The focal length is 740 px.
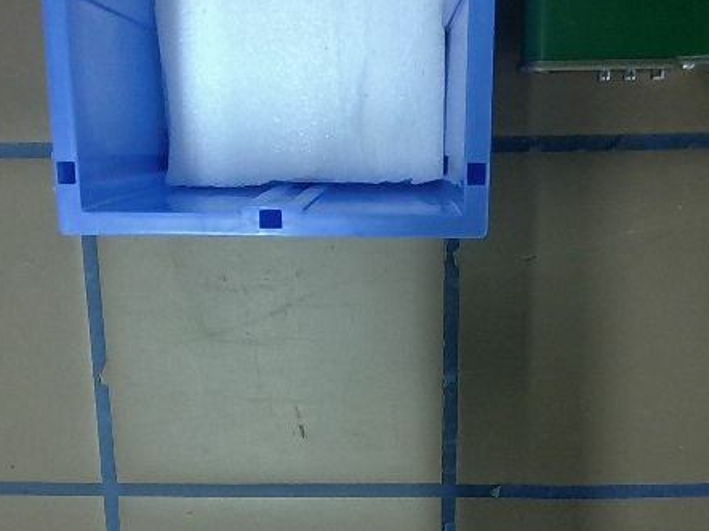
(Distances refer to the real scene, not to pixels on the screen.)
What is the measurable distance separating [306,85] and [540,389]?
0.251 m

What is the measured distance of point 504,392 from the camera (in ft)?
1.642

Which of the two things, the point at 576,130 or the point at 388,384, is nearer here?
the point at 576,130

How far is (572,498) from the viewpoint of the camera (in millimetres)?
511

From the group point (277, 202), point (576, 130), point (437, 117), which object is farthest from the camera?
point (576, 130)

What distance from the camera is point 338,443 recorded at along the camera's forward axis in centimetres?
51.2

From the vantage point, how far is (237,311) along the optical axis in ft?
1.637

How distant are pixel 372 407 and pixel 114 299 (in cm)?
18.9

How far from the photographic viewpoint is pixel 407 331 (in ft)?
1.629

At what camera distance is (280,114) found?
17.43 inches

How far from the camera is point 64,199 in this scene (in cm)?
34.9

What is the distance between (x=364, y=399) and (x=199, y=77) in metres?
0.233

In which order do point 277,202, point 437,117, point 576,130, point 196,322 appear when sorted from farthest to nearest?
1. point 196,322
2. point 576,130
3. point 437,117
4. point 277,202

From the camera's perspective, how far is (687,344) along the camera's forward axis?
1.606ft

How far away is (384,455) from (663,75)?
0.978ft

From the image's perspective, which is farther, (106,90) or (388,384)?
(388,384)

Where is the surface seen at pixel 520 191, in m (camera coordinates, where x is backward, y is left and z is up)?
(-0.478, -0.107, 0.048)

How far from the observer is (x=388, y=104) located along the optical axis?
0.440m

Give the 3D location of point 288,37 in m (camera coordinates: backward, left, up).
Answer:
(-0.435, 0.038, 0.132)

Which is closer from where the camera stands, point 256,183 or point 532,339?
point 256,183

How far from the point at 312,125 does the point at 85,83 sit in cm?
13.4

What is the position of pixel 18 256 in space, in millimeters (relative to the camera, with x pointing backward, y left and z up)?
(-499, 224, 6)

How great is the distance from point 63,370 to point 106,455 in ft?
0.221
